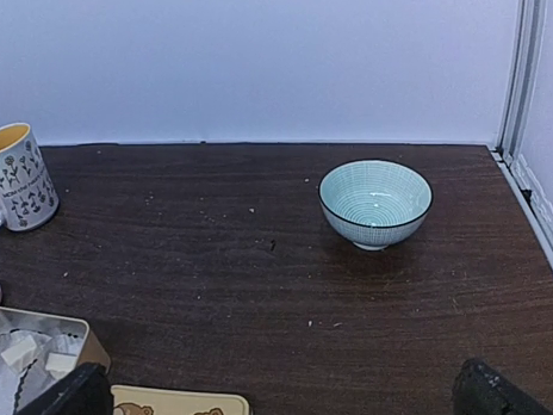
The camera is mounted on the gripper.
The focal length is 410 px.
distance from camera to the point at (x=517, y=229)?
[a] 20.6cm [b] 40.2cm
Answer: [b]
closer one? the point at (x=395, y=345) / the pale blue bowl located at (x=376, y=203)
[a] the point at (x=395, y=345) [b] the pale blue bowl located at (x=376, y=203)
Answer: [a]
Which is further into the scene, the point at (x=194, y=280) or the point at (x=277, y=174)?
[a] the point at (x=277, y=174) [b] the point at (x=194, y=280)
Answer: [a]
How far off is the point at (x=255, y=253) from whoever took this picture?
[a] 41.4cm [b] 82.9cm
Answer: [a]
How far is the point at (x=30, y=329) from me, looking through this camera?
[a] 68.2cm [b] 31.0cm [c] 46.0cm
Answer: [b]
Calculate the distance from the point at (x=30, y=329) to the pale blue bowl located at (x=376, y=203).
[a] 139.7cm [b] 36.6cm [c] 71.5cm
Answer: [b]
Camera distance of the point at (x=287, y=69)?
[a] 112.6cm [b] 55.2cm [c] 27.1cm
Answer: [b]
